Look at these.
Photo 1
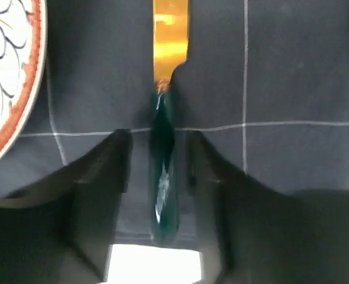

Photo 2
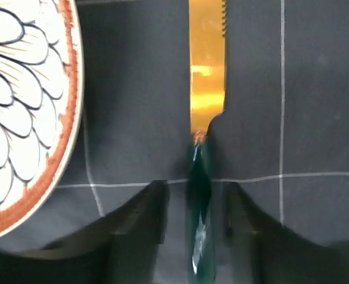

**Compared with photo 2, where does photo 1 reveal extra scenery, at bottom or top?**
bottom

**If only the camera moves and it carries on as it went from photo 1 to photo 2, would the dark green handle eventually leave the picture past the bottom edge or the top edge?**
the bottom edge

